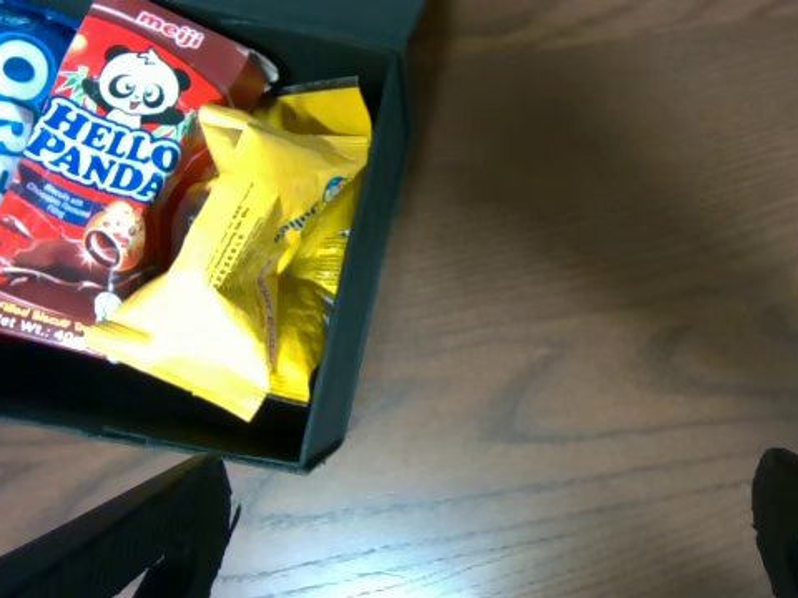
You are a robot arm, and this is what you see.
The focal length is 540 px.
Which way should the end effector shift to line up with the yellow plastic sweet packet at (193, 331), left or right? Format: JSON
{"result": "left"}

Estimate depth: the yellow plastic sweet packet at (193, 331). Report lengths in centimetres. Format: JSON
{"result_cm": 19.3}

